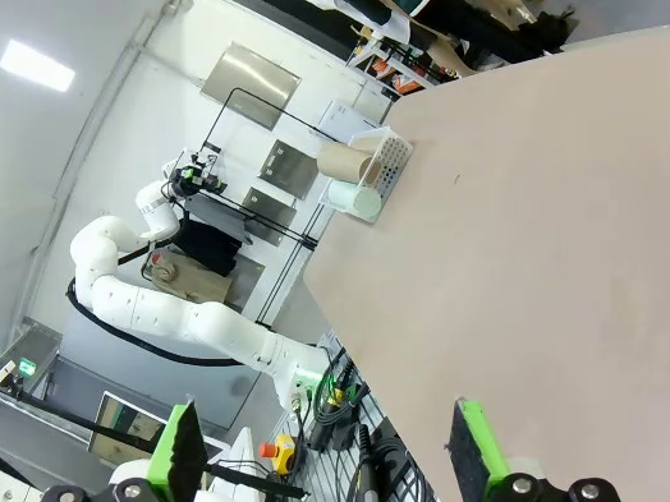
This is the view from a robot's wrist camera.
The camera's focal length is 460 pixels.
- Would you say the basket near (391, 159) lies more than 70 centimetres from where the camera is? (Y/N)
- Y
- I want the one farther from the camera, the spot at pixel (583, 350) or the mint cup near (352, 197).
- the mint cup near (352, 197)
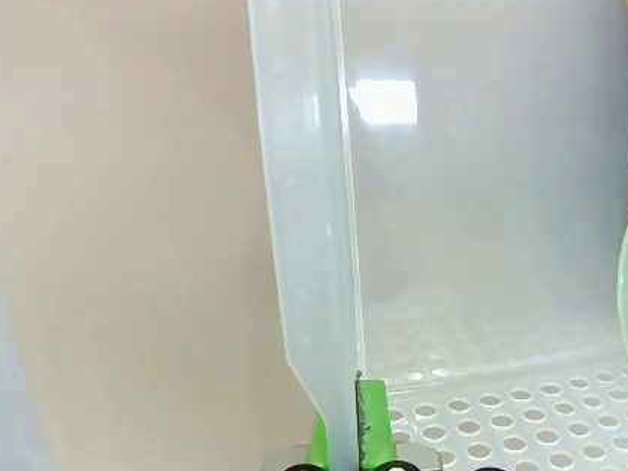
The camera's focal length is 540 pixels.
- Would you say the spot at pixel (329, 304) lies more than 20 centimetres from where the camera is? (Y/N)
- N
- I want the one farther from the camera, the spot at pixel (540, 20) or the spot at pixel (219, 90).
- the spot at pixel (219, 90)
